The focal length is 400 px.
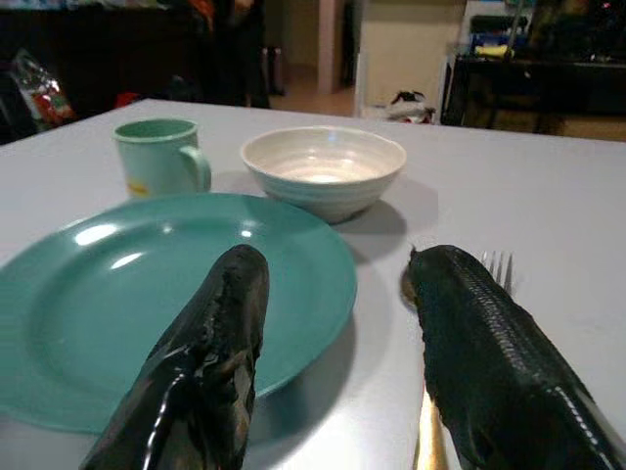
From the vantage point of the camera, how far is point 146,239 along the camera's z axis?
0.315 meters

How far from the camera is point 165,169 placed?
361 millimetres

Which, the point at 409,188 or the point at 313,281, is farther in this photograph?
the point at 409,188

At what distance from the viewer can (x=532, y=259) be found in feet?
1.052

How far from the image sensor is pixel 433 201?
0.414 m

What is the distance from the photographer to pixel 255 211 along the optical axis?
0.334 meters

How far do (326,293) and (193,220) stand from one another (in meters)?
0.146

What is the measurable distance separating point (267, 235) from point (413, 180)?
21.4 centimetres

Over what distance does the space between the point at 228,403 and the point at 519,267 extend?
11.94 inches

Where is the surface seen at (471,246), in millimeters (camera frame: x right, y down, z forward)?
(136, 12, 340)

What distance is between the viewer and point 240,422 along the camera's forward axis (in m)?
0.068

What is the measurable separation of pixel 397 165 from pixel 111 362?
0.877ft

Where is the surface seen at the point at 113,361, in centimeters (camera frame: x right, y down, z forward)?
(-11.0, 7.2, 21.8)

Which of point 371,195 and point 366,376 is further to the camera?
point 371,195

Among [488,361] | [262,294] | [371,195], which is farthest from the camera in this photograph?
[371,195]

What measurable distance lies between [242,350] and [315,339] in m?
0.143

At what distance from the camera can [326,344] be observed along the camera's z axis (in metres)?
0.196

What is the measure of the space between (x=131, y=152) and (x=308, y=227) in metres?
0.175

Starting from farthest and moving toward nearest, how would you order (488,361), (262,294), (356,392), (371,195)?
(371,195), (356,392), (262,294), (488,361)

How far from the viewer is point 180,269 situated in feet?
0.957

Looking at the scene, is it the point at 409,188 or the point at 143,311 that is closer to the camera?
the point at 143,311

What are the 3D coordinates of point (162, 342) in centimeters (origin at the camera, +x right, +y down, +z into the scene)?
(-2.5, 1.8, 6.6)

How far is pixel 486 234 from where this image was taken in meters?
0.356
